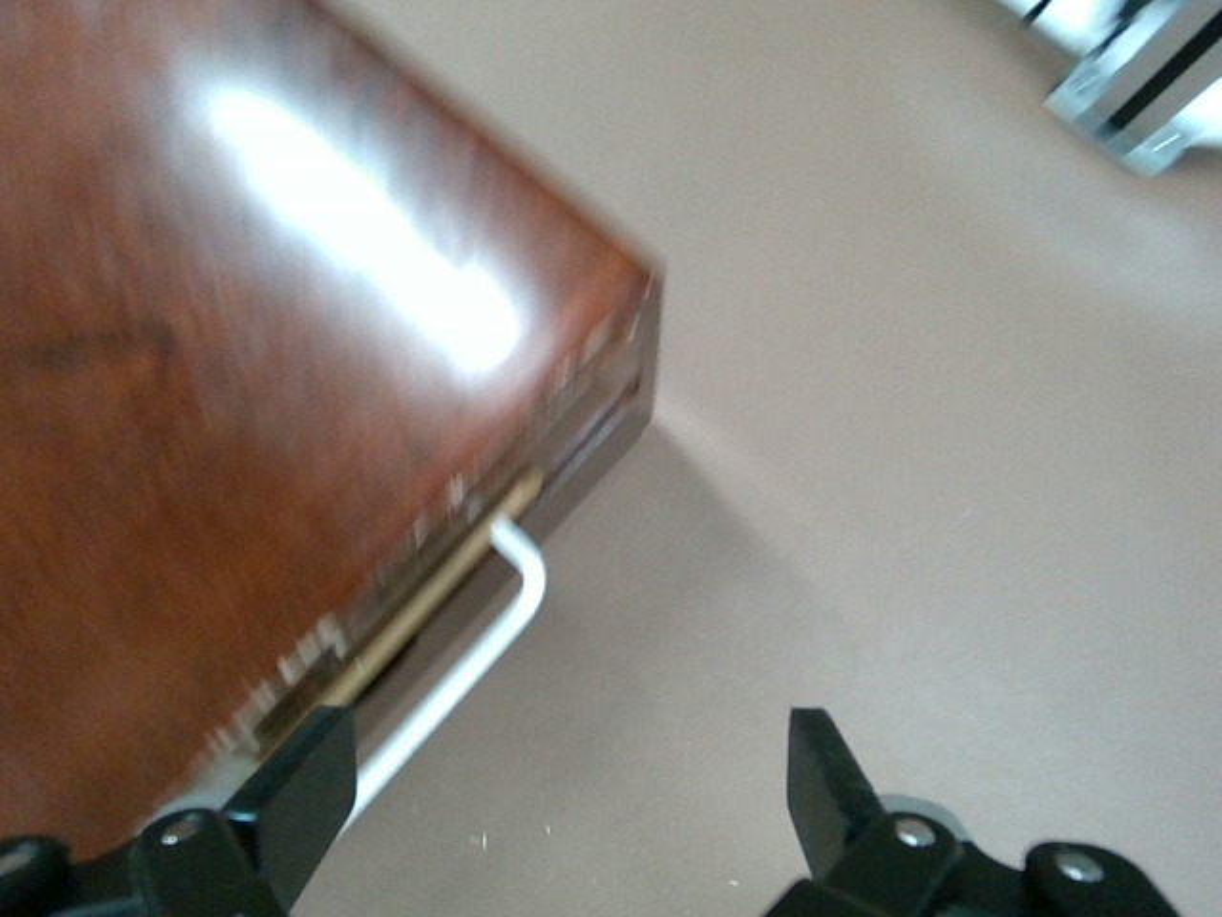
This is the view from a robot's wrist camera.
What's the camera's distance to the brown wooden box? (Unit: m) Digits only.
0.219
